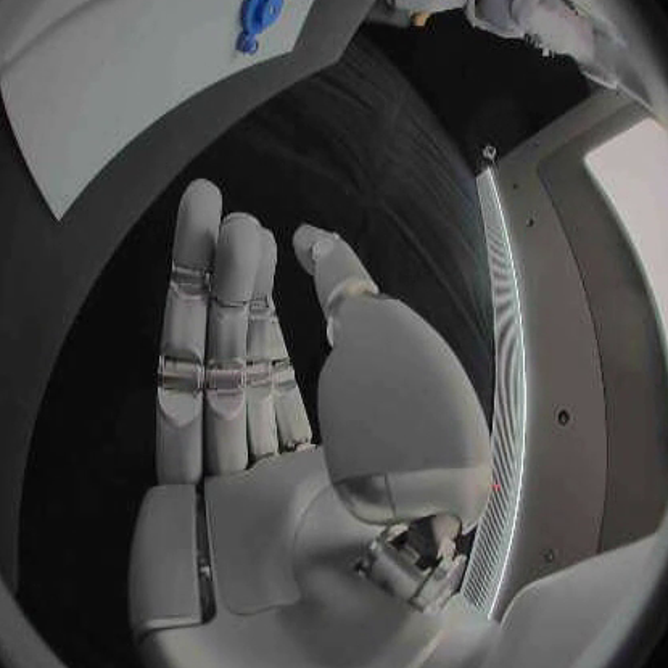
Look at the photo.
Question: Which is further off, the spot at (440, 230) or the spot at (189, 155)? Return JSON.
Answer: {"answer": "spot at (440, 230)"}

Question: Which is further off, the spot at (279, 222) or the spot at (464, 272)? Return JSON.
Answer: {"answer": "spot at (464, 272)"}

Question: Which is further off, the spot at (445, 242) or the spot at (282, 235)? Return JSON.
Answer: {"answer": "spot at (445, 242)"}

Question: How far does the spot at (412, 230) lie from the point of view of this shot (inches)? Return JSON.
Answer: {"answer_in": 36}

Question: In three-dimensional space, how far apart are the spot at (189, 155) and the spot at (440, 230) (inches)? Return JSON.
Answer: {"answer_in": 47}

